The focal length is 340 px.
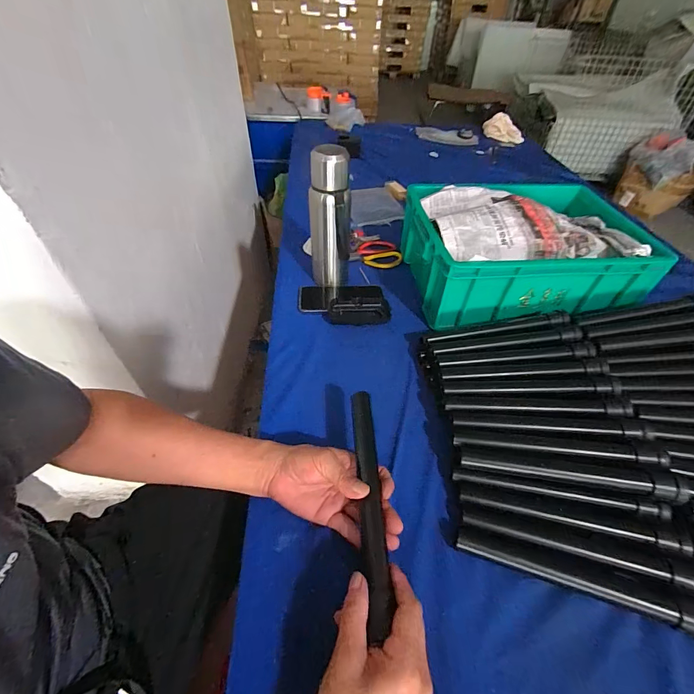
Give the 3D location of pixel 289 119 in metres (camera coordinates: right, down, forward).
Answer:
(-0.248, -0.990, 1.532)

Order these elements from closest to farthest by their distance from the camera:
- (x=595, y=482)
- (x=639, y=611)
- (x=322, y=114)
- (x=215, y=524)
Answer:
(x=639, y=611) → (x=595, y=482) → (x=215, y=524) → (x=322, y=114)

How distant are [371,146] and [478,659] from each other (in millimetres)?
1378

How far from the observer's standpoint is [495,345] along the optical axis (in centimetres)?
53.6

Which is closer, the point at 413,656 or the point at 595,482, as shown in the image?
the point at 413,656

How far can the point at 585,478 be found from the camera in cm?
38.9

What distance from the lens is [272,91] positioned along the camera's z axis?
1677mm

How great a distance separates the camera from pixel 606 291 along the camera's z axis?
0.594 meters

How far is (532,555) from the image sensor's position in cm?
35.8

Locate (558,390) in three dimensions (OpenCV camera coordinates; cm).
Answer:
(29.9, 6.1, 47.4)

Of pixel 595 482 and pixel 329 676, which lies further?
pixel 595 482

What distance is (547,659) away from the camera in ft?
1.018

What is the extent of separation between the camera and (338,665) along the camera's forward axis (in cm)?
25.6

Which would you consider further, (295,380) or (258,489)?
(295,380)

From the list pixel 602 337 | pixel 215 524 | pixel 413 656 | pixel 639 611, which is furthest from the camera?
pixel 602 337

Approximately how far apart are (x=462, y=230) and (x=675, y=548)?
0.494 meters

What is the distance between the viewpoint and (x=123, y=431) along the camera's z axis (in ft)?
1.187

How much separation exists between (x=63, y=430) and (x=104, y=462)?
72mm

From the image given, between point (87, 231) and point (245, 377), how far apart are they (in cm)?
84.2

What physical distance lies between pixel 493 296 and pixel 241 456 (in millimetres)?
464

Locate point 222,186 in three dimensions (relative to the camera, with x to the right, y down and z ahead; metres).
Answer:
(-0.396, -0.512, 1.124)

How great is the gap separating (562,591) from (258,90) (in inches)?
81.81

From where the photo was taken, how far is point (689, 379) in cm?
49.6
